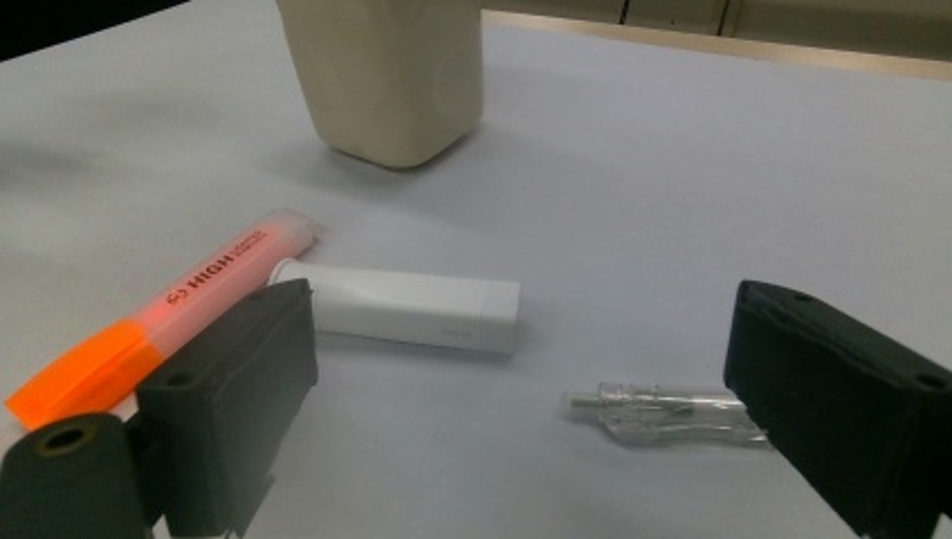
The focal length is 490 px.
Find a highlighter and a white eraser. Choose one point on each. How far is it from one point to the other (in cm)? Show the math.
Highlighter: at (84, 382), depth ≈ 15.7 cm
White eraser: at (412, 308), depth ≈ 16.5 cm
Offset across the image ≈ 10.8 cm
Depth offset = 16.5 - 15.7 = 0.8 cm
Total distance = √(offset across the image² + depth offset²) = √(10.8² + 0.8²) = 10.8 cm
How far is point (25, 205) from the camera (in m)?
0.26
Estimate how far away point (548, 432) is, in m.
0.15
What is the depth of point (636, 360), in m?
0.17
